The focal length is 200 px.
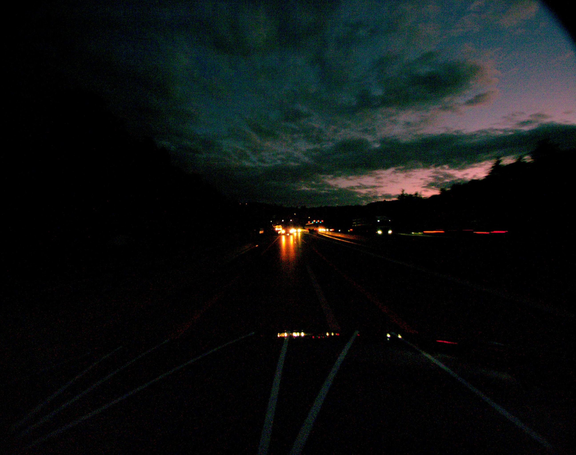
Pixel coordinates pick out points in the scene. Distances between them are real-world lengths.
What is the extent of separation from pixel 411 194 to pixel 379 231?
50.5 metres

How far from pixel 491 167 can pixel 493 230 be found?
2065 centimetres

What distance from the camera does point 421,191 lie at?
6974cm

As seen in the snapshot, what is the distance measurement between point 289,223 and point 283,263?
38935 mm

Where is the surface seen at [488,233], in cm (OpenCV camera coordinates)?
(2608, 44, 2645)

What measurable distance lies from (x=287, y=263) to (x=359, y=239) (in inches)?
364

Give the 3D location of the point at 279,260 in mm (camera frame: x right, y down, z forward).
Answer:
(-481, 1577, 10549)

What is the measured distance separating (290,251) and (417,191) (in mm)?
76728

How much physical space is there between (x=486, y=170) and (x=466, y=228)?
1853cm

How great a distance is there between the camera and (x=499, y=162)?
123 feet

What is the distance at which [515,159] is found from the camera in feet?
122

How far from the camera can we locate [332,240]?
78.6 ft

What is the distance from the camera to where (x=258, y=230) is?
2472 inches

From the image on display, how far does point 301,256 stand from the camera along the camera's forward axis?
11489 mm

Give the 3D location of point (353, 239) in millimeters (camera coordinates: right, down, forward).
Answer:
(5767, 909, 18157)

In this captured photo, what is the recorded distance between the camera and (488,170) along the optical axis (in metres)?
38.3

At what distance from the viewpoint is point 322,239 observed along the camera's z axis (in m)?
26.4

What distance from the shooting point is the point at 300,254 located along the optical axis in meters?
12.3
